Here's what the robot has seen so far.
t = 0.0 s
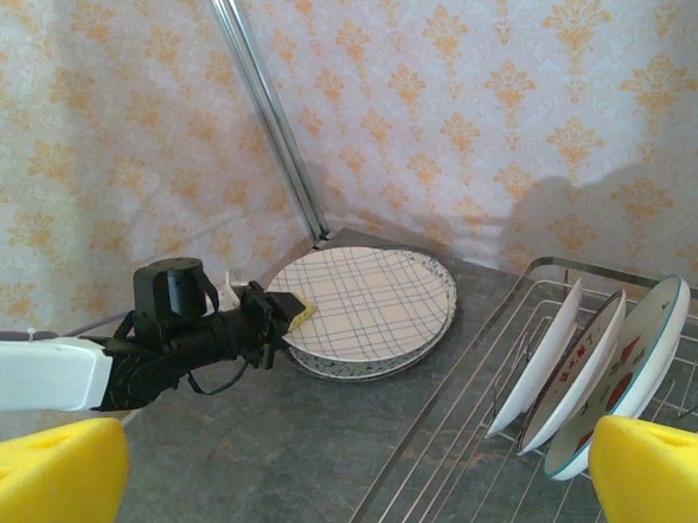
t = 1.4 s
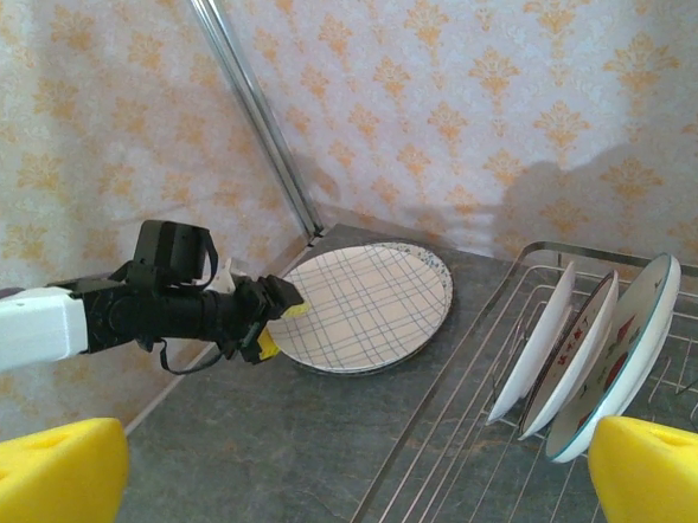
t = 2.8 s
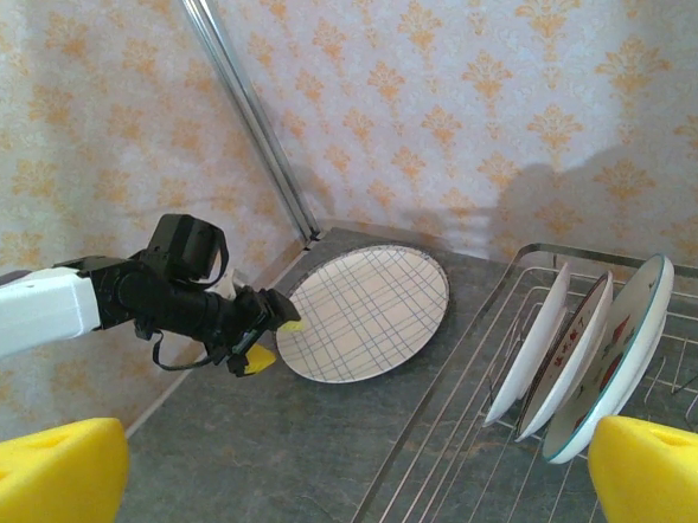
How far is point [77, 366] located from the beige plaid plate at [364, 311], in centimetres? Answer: 43.3 cm
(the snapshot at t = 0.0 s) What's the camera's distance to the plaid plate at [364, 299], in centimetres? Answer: 65.9 cm
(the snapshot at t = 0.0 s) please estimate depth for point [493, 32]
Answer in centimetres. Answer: 48.3 cm
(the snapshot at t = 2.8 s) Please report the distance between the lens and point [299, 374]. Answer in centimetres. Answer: 61.5 cm
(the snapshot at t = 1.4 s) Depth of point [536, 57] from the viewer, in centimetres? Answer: 46.8 cm
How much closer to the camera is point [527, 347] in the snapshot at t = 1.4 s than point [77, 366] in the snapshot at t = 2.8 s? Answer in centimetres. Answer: 31.5 cm
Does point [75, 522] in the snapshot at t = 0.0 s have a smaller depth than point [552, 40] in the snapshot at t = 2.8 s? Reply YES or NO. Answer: YES
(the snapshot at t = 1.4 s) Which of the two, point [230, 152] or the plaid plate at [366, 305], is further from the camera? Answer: point [230, 152]
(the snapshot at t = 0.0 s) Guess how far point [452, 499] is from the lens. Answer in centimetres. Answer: 46.4 cm
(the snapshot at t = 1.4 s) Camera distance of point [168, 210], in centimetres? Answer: 73.9 cm
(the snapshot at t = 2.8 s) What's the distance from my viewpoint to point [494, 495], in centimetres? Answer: 45.2 cm
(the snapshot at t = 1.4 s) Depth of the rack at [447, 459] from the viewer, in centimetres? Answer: 49.3 cm
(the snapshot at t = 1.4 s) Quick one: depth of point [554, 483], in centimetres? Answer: 44.1 cm
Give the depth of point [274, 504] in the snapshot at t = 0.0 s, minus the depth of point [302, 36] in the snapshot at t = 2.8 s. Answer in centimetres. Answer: -11.9 cm
